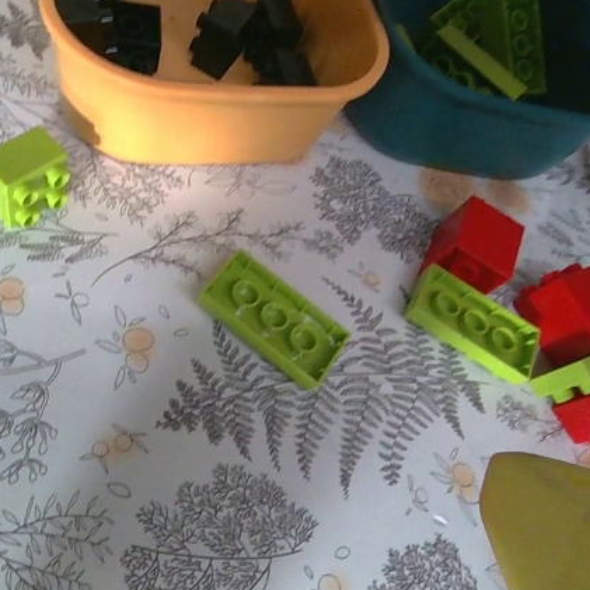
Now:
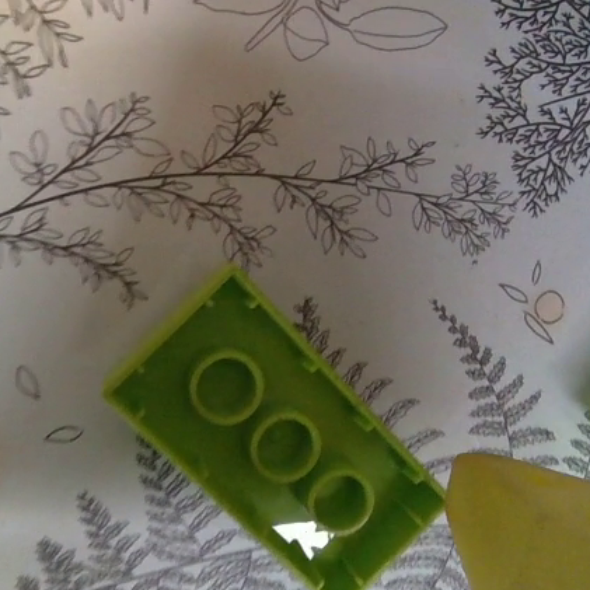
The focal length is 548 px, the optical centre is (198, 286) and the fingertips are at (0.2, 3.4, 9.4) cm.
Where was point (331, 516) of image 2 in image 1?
[301, 344]
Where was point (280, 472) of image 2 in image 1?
[276, 326]
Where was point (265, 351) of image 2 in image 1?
[259, 280]
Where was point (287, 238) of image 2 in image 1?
[256, 255]
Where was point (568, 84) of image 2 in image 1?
[347, 202]
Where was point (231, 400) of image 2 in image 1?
[249, 299]
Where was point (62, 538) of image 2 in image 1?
[186, 380]
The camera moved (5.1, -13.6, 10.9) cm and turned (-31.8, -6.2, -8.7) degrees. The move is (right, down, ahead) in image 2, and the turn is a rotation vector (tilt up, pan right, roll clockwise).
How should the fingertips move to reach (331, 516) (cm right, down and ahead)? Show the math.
Same point in image 1: (301, 344)
Lens distortion: small
Without the rotation = (301, 344) rotated by (31.8, 6.2, 8.7) degrees = (393, 43)
Parallax in y = 43 - 516 = -473 px
Pixels from centre = 43 - 286 = -243 px
Depth = (focal length * move down - pixels from centre * move ahead) / parallax = (548 * (-13.6) - (-243) * 10.9) / (-473) = (-7452.8 - (-2648.7)) / (-473) = -4804.1 / (-473) = 10.2 cm
Right of the camera = (x - centre x) * depth / focal length = (331 - 198) * 10.2 / 548 = 2.5 cm
Down from the camera = (y - centre y) * depth / focal length = (516 - 286) * 10.2 / 548 = 4.3 cm
From the fingertips = (right, down, depth) - fingertips = (2.5, 4.3, 10.2) - (0.2, 3.4, 9.4) = (2.3, 0.9, 0.8) cm
Would closing now pinch that exact spot? maybe
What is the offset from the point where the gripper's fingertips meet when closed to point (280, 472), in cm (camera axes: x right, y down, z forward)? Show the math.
Same point in image 1: (276, 326)
Lens distortion: small
Without the rotation = (276, 326) rotated by (31.8, 6.2, 8.7) degrees = (370, 17)
Parallax in y = 17 - 472 = -455 px
Pixels from centre = 17 - 286 = -269 px
Depth = (focal length * move down - pixels from centre * move ahead) / parallax = (548 * (-13.6) - (-269) * 10.9) / (-455) = (-7452.8 - (-2932.1)) / (-455) = -4520.7 / (-455) = 9.9 cm
Right of the camera = (x - centre x) * depth / focal length = (280 - 198) * 9.9 / 548 = 1.5 cm
Down from the camera = (y - centre y) * depth / focal length = (472 - 286) * 9.9 / 548 = 3.4 cm
From the fingertips = (right, down, depth) - fingertips = (1.5, 3.4, 9.9) - (0.2, 3.4, 9.4) = (1.3, 0.0, 0.5) cm
Would closing now pinch that exact spot? maybe
